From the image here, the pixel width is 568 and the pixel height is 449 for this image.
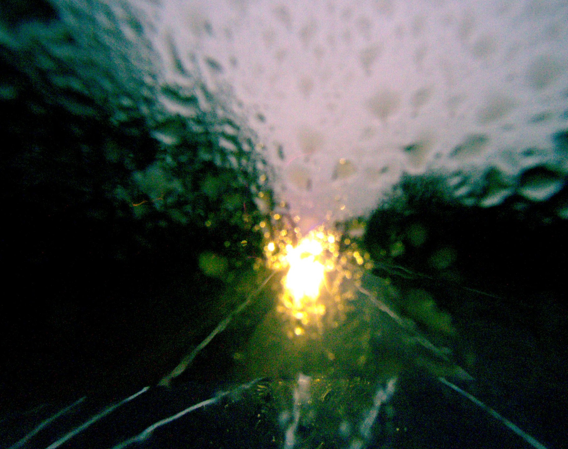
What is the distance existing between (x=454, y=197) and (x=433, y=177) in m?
6.24

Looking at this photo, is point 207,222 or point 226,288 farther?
point 207,222

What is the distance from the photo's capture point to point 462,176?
23.8m

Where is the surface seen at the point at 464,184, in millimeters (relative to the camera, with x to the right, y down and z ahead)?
(17077, -3760, 24211)

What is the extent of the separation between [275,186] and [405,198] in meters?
20.9

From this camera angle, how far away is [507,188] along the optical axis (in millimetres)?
23573

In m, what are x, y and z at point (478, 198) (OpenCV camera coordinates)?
(19.34, -2.61, 25.29)

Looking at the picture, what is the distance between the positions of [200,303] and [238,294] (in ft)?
4.05

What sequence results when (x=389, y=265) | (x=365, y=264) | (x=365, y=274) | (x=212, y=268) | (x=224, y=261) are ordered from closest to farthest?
(x=365, y=274) → (x=389, y=265) → (x=365, y=264) → (x=212, y=268) → (x=224, y=261)

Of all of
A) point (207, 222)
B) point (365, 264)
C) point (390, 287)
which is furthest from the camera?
point (207, 222)

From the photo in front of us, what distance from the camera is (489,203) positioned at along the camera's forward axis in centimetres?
2209

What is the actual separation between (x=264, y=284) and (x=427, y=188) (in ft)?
88.2

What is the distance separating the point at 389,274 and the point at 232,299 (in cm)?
790

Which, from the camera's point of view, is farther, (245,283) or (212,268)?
(212,268)

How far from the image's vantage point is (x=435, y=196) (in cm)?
2828

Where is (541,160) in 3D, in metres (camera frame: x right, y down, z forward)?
(26.30, -6.49, 25.62)

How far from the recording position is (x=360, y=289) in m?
8.58

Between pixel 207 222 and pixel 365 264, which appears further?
pixel 207 222

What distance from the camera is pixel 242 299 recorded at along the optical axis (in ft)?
27.2

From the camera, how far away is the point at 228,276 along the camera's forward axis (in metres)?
14.4

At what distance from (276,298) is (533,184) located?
32959 mm

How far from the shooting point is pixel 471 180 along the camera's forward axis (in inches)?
1023

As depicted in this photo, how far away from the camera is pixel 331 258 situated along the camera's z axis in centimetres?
2462
